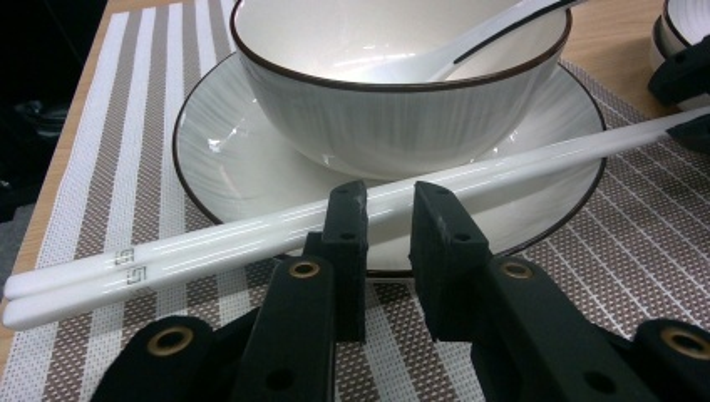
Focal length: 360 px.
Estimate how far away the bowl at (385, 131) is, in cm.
11.0
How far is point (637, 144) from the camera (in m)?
0.13
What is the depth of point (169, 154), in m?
0.19
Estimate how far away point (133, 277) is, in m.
0.10
